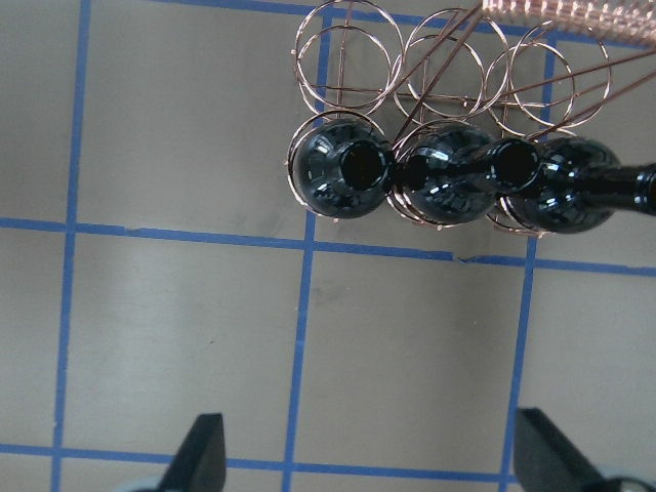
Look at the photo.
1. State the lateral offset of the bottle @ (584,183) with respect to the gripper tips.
159 mm right.
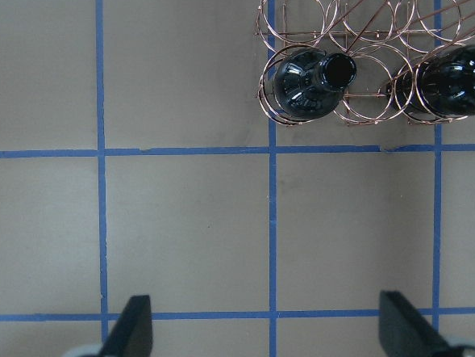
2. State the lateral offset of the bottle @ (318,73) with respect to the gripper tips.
52 mm right.
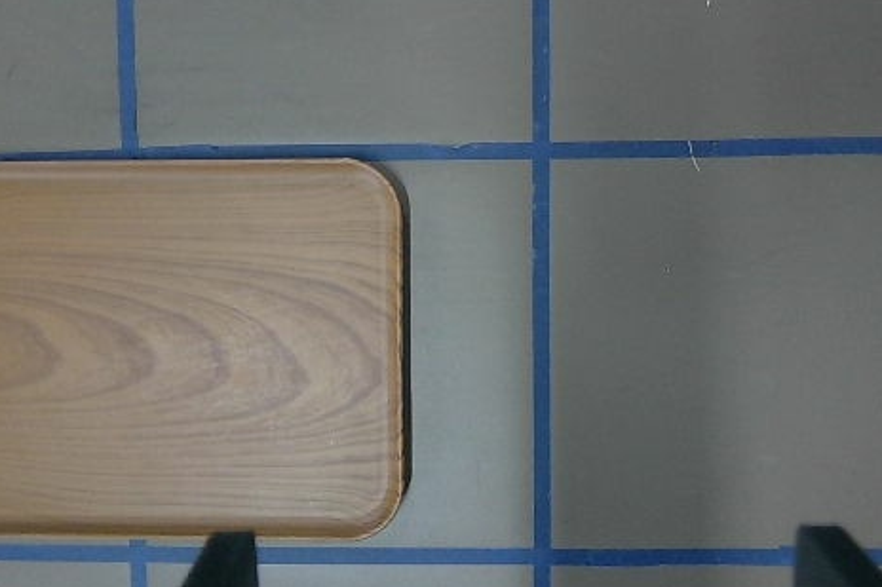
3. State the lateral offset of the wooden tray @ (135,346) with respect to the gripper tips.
203 mm left.
